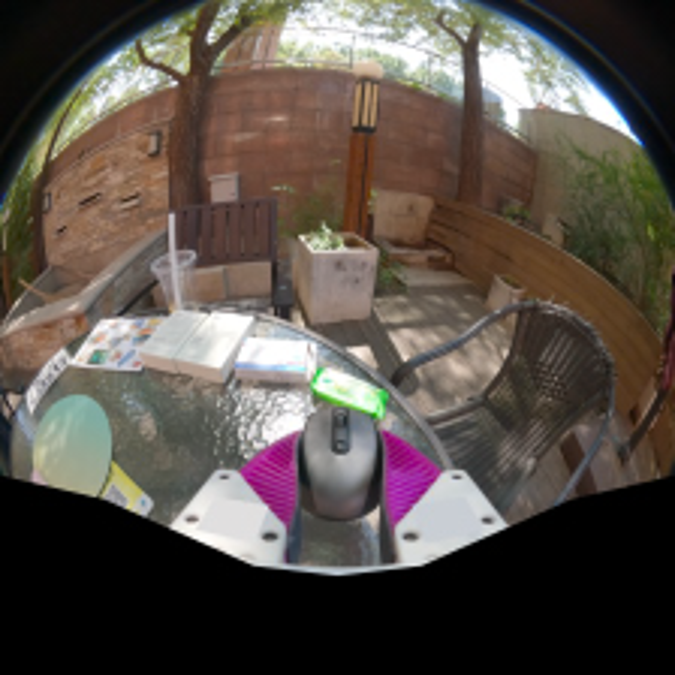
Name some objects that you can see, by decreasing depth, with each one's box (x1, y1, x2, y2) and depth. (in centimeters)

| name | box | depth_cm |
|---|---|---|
| white square planter | [208, 172, 238, 202] | 241.2 |
| white square planter | [485, 274, 524, 328] | 204.3 |
| wooden lamp post | [344, 63, 383, 238] | 180.5 |
| white square planter | [295, 232, 380, 322] | 162.1 |
| brown wooden chair | [175, 199, 292, 319] | 93.4 |
| dark wicker chair | [392, 301, 615, 512] | 56.0 |
| clear plastic cup | [151, 250, 196, 313] | 40.7 |
| blue and white book | [235, 338, 316, 383] | 34.0 |
| bright green packet | [310, 368, 389, 419] | 31.2 |

